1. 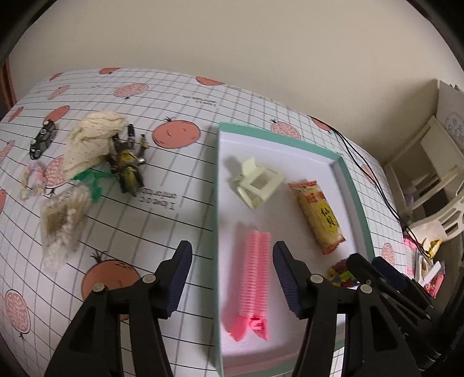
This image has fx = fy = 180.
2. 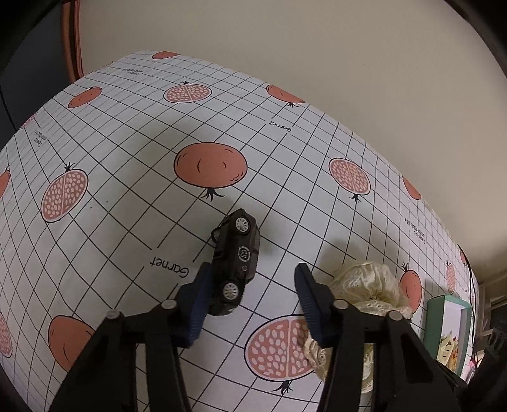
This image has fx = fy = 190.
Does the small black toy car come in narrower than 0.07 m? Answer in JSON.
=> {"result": true}
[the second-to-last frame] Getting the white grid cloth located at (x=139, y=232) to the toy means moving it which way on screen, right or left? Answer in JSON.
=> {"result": "right"}
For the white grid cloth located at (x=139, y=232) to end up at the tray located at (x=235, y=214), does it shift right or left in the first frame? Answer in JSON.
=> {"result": "right"}
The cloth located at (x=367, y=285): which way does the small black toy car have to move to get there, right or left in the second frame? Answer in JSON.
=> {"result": "right"}
